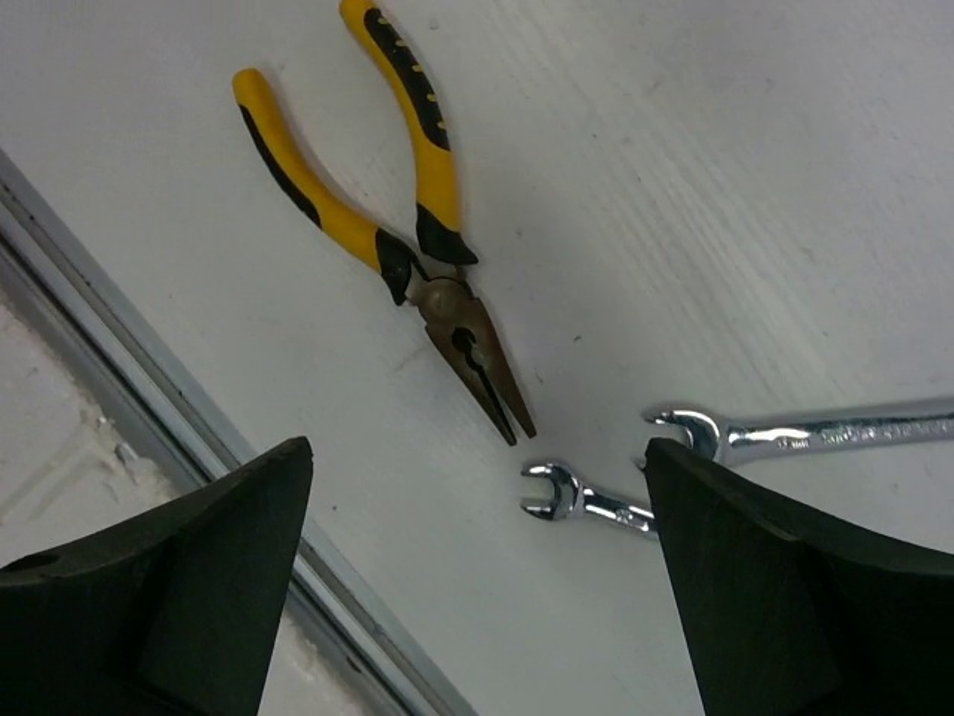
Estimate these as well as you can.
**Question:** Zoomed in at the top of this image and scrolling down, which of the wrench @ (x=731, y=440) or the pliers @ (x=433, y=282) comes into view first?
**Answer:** The pliers.

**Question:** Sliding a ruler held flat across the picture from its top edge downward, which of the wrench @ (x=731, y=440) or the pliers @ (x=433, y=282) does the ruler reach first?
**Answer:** The pliers.

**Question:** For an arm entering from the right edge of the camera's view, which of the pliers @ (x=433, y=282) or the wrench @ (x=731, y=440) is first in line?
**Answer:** The wrench.

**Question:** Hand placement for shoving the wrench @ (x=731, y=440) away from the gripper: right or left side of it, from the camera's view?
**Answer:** Left.

